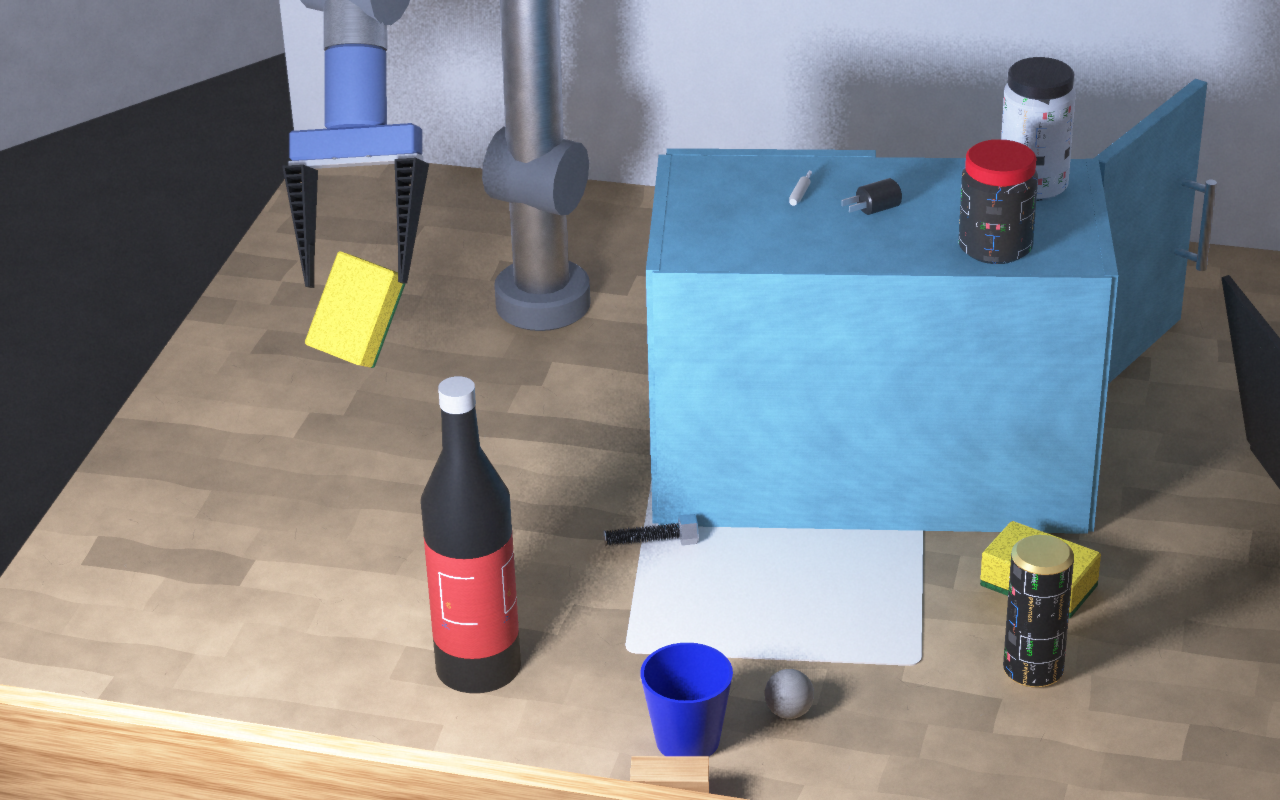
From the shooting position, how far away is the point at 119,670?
230.9cm

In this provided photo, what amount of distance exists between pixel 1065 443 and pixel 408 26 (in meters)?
0.990

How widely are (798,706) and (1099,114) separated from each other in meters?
0.900

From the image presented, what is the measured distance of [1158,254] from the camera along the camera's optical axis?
8.598 feet

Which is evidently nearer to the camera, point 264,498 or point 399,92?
point 264,498

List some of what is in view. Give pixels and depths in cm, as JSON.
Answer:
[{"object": "jar", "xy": [1042, 118], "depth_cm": 233.0}, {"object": "charger", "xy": [875, 197], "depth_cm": 235.8}]

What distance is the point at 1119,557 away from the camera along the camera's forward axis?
2.408m

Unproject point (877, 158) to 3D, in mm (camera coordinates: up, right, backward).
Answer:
(230, 226, -2458)

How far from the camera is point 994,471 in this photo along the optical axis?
2.401 meters

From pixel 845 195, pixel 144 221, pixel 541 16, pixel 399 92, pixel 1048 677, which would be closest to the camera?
pixel 1048 677

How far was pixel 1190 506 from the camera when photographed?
8.100ft

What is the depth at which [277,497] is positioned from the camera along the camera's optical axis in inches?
99.06

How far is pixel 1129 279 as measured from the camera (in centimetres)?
258.3

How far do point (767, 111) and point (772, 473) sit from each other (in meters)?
0.624

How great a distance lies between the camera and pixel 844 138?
9.507 ft

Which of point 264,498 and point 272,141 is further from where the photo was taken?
point 272,141

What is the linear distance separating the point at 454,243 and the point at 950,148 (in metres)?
0.563

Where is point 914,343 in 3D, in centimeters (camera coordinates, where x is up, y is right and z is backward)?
(5.1, 24.7, -232.5)
